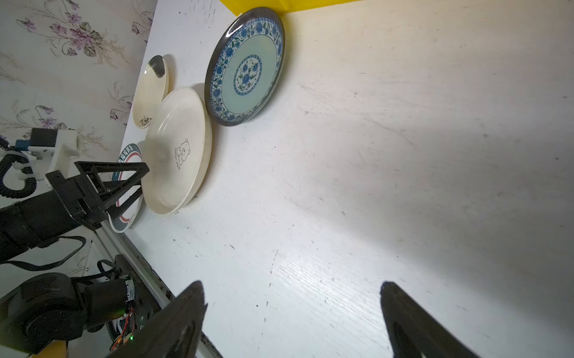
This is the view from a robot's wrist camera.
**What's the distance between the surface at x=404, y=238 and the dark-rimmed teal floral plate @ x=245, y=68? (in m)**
0.274 metres

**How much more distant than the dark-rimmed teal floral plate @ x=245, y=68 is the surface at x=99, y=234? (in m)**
0.256 metres

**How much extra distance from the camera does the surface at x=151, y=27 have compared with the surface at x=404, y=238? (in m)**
0.422 metres

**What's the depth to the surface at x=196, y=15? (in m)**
0.395 metres

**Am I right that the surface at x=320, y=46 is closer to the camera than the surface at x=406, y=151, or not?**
No

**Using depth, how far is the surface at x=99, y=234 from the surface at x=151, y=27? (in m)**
0.562 metres

